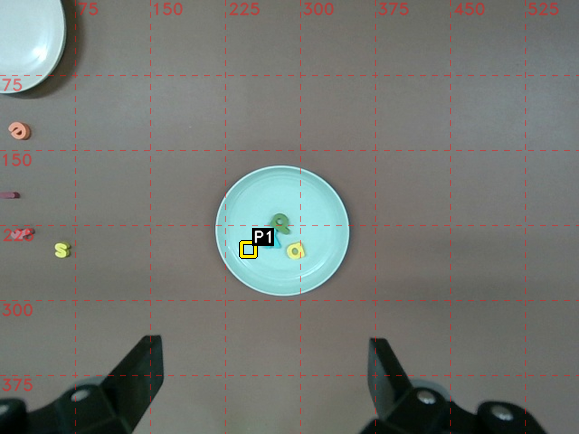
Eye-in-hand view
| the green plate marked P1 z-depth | 54.7 cm |
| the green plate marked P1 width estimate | 20.0 cm |
